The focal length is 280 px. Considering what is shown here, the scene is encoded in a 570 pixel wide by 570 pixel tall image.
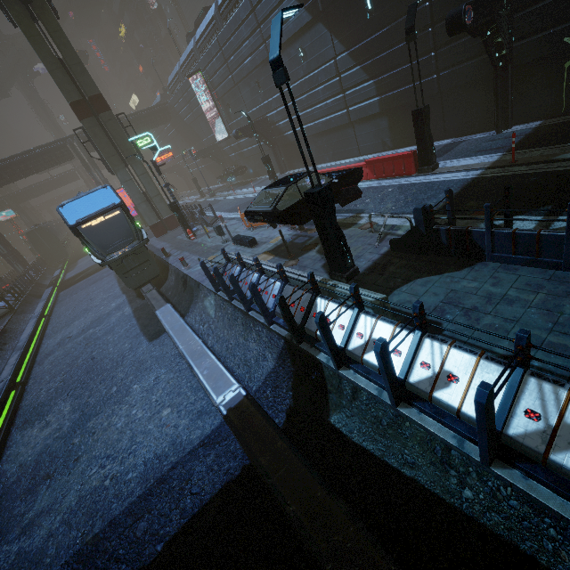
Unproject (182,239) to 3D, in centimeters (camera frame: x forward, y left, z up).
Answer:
(1994, 720, 321)

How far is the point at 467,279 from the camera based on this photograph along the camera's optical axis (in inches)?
231

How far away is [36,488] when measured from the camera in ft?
23.4

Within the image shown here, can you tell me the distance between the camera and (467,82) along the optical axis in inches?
520

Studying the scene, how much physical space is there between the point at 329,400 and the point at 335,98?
20038 millimetres

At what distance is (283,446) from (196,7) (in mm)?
56698

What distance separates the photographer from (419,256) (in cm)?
718

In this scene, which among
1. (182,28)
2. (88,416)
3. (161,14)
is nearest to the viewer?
(88,416)

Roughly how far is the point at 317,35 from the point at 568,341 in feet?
69.7

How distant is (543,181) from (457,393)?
788 centimetres

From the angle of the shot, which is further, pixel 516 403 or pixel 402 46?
pixel 402 46

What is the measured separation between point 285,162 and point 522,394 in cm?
2738

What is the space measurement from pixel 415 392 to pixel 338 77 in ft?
66.6

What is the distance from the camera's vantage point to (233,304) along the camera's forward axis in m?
8.84

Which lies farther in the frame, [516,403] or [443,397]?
[443,397]

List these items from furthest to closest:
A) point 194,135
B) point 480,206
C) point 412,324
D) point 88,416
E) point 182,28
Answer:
1. point 182,28
2. point 194,135
3. point 88,416
4. point 480,206
5. point 412,324

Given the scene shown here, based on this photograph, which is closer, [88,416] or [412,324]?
[412,324]

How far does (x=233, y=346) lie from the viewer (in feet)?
28.0

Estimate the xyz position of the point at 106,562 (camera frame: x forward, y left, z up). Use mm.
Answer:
(5031, 3152, -4898)

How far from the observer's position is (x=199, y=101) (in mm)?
32344

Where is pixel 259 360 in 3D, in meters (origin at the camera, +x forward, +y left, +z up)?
(7.43, 0.66, -1.96)

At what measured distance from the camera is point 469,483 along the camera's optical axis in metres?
3.44

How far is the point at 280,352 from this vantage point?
268 inches
